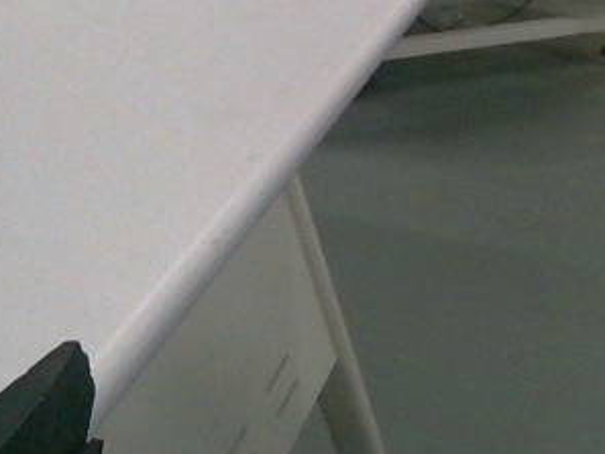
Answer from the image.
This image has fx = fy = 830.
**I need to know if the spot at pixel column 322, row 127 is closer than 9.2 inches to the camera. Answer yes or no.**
No.

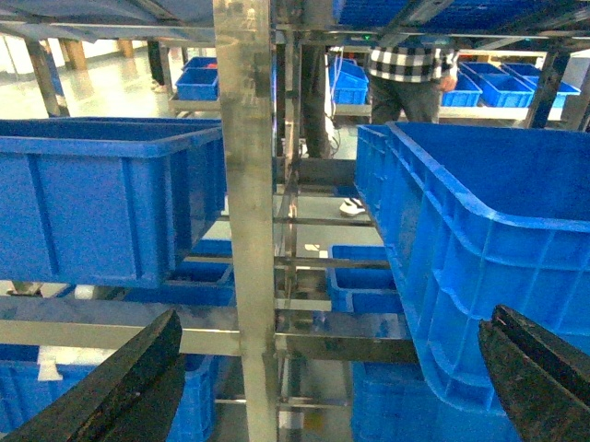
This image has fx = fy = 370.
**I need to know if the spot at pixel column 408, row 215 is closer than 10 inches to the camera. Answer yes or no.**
No.

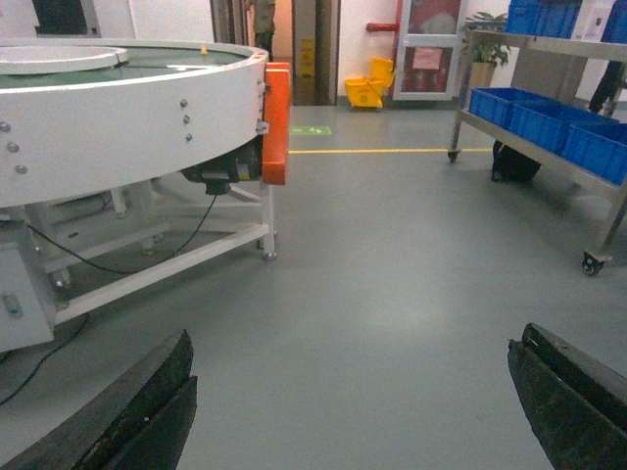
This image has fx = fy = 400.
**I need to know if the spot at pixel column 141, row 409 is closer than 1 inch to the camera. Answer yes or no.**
No.

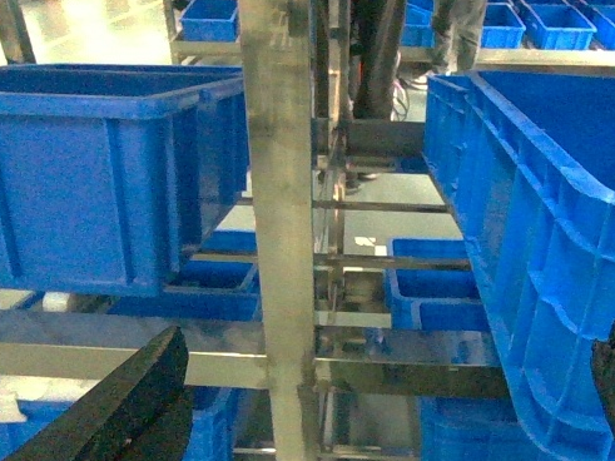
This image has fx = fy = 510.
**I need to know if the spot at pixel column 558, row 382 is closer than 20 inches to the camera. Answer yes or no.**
Yes.

